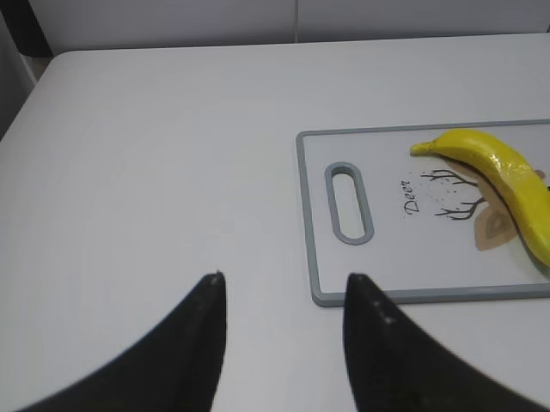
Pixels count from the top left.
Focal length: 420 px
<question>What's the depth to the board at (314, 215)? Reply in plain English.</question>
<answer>Approximately 42.8 centimeters.</answer>
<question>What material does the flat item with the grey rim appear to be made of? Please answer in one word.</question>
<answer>Plastic</answer>
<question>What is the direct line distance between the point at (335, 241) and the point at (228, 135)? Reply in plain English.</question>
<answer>Somewhere around 20.5 centimeters.</answer>
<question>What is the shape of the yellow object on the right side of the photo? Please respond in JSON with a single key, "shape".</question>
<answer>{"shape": "curved and elongated"}</answer>
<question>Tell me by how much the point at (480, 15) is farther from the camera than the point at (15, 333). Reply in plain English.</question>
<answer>Something like 29.5 centimeters.</answer>
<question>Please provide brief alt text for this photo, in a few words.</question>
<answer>Banana on a cutting board, with gripper fingers</answer>
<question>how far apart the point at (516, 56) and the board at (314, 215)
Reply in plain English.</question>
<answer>Looks like 42.3 centimeters.</answer>
